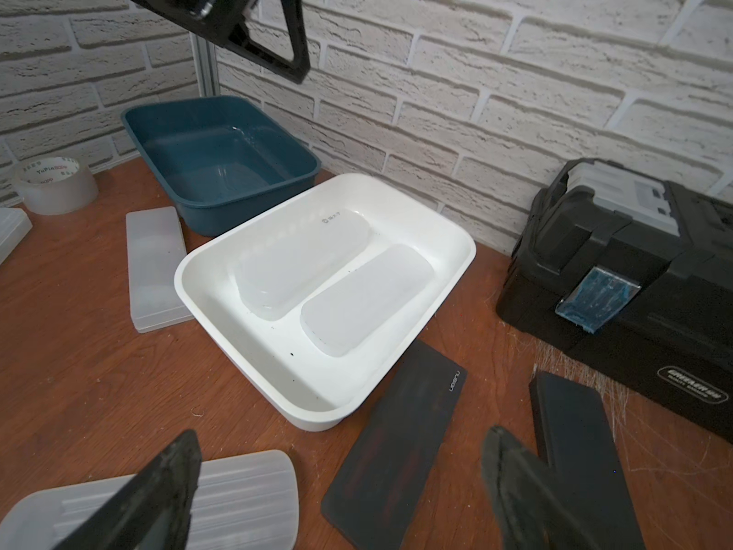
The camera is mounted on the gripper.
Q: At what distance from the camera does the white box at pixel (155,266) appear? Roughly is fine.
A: about 0.38 metres
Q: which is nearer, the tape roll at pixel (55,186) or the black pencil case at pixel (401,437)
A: the black pencil case
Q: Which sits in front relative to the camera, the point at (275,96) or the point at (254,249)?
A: the point at (254,249)
